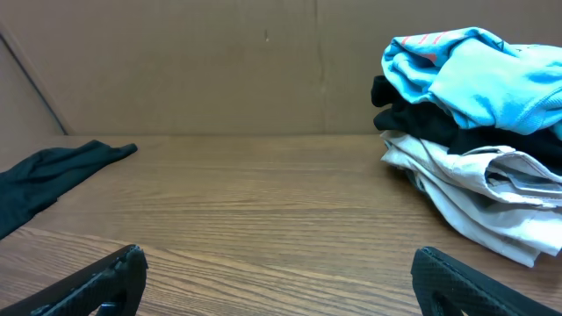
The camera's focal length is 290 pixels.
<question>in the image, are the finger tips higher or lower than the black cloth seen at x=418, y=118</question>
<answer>In the image, the finger tips appear lower than the black cloth seen at x=418, y=118.</answer>
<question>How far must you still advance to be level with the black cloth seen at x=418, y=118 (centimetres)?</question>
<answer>Still 28.1 centimetres.</answer>
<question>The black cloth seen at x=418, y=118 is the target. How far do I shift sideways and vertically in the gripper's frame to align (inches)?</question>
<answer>Shift 7.0 inches right and 1.4 inches down.</answer>
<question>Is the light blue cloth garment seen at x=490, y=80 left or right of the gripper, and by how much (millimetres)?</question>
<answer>Estimate: 207 millimetres right.</answer>
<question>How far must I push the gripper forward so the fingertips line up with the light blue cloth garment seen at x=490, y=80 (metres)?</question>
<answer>0.213 metres ahead.</answer>
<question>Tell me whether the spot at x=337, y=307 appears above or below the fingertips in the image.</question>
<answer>In the image, the spot at x=337, y=307 is below the fingertips.</answer>
